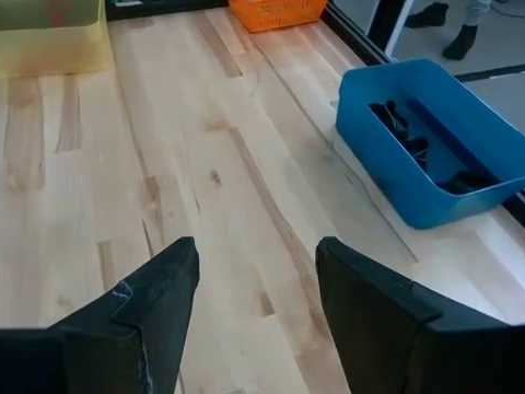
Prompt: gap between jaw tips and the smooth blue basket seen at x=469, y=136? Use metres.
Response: Approx. 0.386 m

